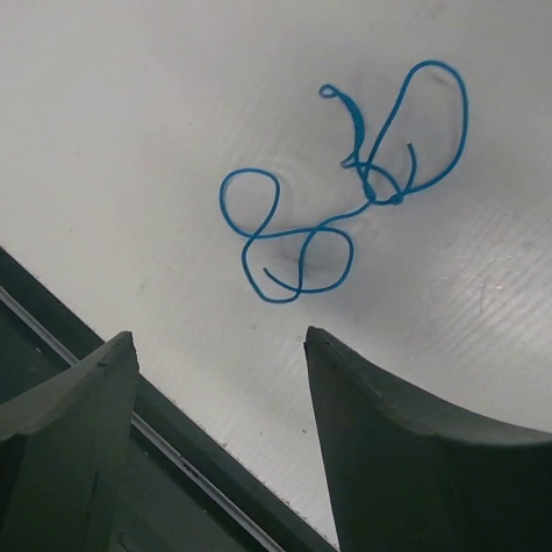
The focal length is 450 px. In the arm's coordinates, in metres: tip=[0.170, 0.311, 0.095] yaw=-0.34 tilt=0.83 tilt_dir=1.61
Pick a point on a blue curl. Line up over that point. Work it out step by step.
Blue curl: pixel (365, 167)
Going straight down, the gripper lands at: (286, 300)
Error right in the image ≈ 0.036 m
Error up in the image ≈ 0.064 m
Image right, in the arm's axes = (cos(yaw), sin(yaw)) = (cos(-0.34), sin(-0.34)) = (0.943, -0.333)
Image up, in the arm's axes = (-sin(yaw), cos(yaw)) = (0.333, 0.943)
Move = error right × image right + error up × image up = 0.036 × (0.943, -0.333) + 0.064 × (0.333, 0.943) = (0.055, 0.048) m
Goal = tip + move = (0.170, 0.311) + (0.055, 0.048) = (0.225, 0.359) m
Length of the move = √(0.055² + 0.048²) = 0.073 m
Lined up to begin with (within 0.02 m)? 0.073 ≥ 0.02, so no
